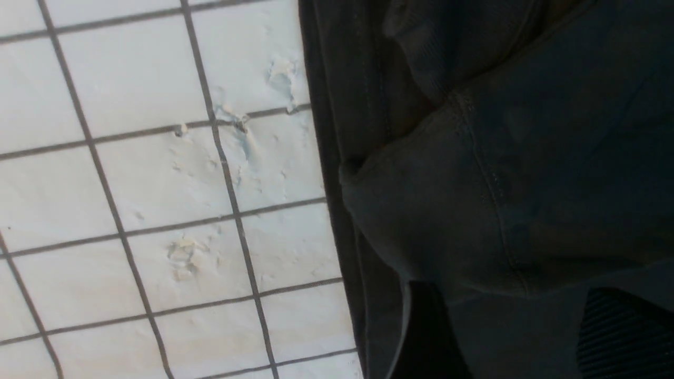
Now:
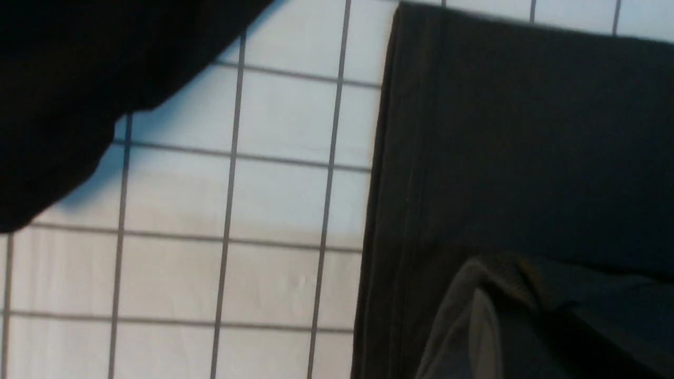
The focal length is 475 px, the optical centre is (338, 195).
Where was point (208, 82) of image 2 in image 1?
out of view
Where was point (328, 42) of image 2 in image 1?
out of view
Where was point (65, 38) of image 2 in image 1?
out of view
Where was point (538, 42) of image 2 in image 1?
out of view
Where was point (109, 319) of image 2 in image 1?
out of view
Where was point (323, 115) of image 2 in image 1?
out of view
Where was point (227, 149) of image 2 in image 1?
out of view
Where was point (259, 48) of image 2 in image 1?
out of view
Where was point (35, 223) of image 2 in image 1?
out of view
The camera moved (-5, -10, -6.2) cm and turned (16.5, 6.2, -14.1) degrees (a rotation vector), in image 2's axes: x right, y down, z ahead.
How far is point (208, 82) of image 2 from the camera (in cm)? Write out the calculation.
In image 1: out of view, so can't triangulate
Depth by eye ≈ 21.8 cm
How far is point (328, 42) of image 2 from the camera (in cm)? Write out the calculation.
In image 1: out of view, so can't triangulate
Depth by eye ≈ 22.4 cm
